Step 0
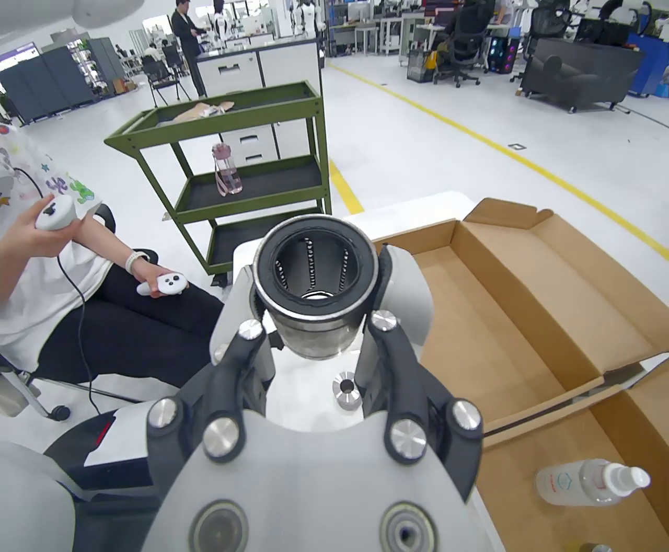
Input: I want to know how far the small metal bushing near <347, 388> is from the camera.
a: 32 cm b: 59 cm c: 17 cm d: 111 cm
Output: a
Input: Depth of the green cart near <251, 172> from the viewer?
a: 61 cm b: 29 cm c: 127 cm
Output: c
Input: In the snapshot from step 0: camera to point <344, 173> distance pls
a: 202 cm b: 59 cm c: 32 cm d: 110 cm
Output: a
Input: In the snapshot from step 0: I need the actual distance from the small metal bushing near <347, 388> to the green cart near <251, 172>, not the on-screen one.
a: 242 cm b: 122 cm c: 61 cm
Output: b
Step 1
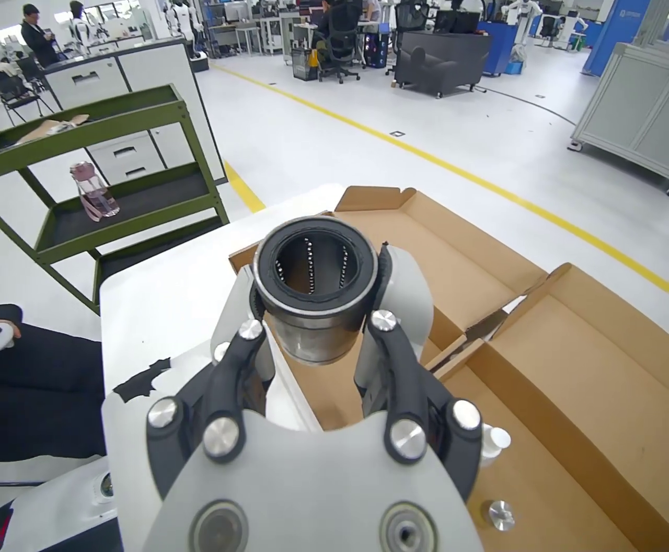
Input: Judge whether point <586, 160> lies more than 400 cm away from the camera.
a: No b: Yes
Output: a
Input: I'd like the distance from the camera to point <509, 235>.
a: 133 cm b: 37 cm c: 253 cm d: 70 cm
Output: a
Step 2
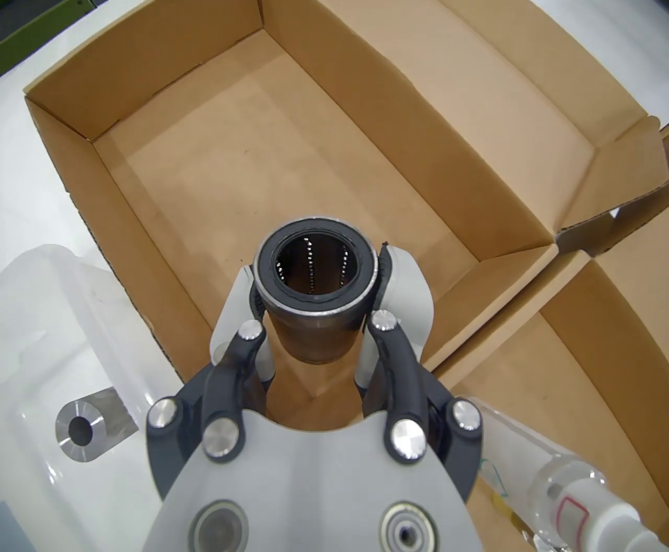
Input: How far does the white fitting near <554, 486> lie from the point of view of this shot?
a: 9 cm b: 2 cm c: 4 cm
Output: a
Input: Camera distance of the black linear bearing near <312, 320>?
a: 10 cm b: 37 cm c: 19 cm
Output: a
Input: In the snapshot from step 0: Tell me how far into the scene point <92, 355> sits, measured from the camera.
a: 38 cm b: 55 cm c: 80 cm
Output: b
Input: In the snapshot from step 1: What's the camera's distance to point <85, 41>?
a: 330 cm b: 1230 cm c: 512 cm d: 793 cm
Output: a
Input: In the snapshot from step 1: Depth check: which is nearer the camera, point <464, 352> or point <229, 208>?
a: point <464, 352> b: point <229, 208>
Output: a
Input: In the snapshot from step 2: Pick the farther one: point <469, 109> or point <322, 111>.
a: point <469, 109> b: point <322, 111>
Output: b
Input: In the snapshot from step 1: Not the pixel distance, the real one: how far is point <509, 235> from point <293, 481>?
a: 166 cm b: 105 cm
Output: a
